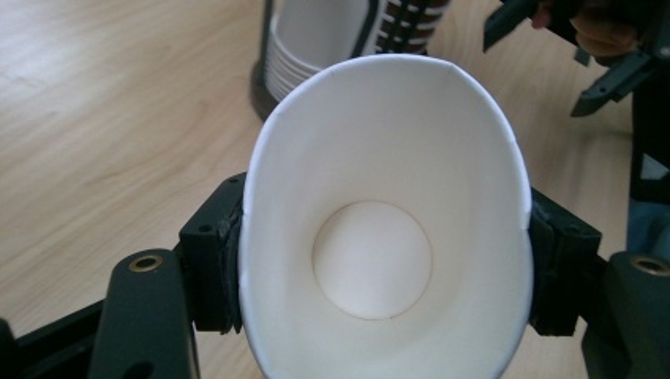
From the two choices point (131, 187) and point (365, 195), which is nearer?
point (365, 195)

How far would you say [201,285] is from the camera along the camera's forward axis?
71 mm

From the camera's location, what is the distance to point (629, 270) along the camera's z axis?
0.062 meters

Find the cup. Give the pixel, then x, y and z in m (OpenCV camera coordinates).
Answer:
(380,236), at (0.019, 0.019, 0.144)

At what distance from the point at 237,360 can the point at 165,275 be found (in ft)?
0.454

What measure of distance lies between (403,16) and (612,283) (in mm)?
259

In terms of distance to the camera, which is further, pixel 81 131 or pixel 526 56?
pixel 526 56

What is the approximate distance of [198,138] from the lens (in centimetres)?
24.2

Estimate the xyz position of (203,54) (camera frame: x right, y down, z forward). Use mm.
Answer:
(-110, -113, 285)

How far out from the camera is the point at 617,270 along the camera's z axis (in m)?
0.062

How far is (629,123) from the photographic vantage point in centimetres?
40.0

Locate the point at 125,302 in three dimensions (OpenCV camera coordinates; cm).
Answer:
(-3.5, 1.9, 5.7)

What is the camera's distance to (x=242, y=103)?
10.56 inches

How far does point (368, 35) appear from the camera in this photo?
7.38 inches

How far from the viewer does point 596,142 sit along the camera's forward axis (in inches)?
14.27

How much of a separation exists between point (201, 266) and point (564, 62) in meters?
0.517

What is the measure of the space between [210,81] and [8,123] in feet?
0.423

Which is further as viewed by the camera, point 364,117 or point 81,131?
point 81,131
